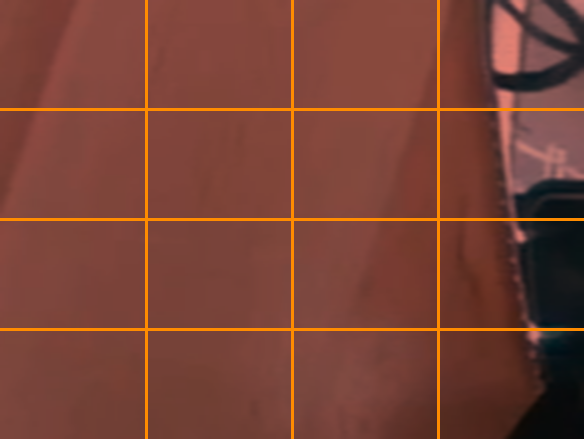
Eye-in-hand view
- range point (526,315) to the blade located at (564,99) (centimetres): 2.5
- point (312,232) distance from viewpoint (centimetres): 11.5
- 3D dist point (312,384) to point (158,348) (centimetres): 1.9
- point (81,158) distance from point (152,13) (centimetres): 1.9
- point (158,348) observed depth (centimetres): 11.8
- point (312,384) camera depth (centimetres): 11.3
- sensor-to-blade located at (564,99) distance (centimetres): 10.7
